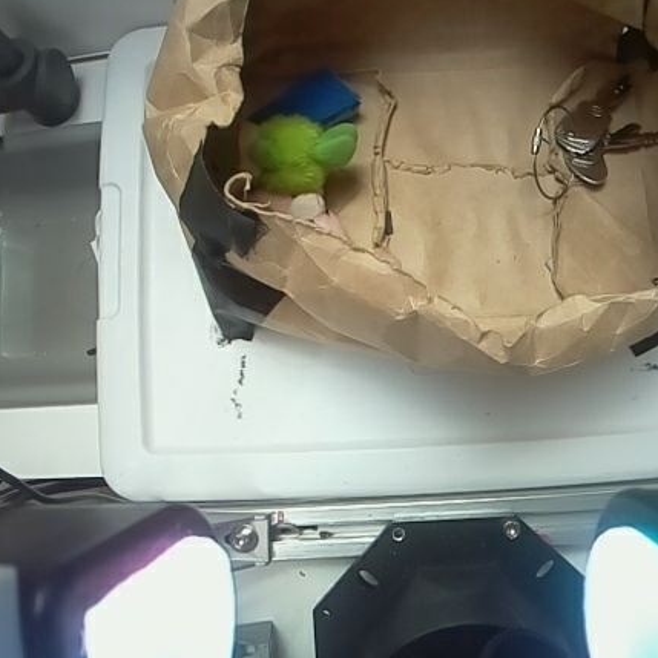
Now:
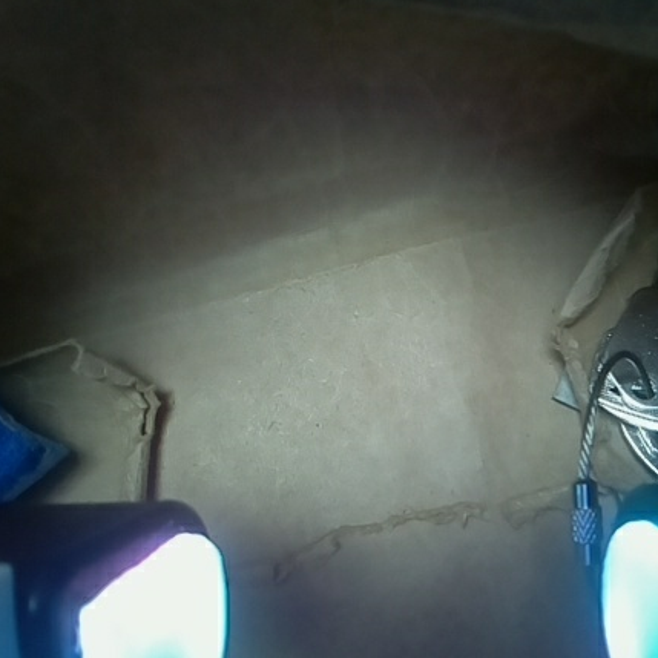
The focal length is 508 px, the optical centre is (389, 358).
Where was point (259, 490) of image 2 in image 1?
[425, 143]
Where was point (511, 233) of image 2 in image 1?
[542, 72]
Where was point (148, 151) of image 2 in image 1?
[414, 5]
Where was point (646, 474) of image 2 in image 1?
[567, 169]
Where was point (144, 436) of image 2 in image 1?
[386, 114]
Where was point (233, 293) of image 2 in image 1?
[428, 70]
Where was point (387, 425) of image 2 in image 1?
[476, 132]
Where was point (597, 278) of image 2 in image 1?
[566, 90]
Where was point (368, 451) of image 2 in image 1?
[467, 139]
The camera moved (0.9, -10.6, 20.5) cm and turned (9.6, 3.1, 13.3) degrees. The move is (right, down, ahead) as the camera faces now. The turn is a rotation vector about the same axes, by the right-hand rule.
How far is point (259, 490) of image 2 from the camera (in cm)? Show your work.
In image 1: (425, 143)
Lens distortion: small
With the camera's turn undone = (425, 143) rotated by (-9.6, -3.1, -13.3) degrees = (358, 238)
Shift in y = 238 − 490 = -252 px
Pixels from centre = 238 − 358 = -120 px
Depth = (focal length × move down − pixels from centre × move ahead) ÷ shift = (508 × (-10.6) − (-120) × 20.5) ÷ (-252) = (-5384.8 − (-2460)) ÷ (-252) = -2924.8 ÷ (-252) = 11.6 cm
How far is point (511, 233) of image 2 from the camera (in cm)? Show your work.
In image 1: (542, 72)
Lens distortion: too large to triangulate
Estimated depth ≈ 12.4 cm
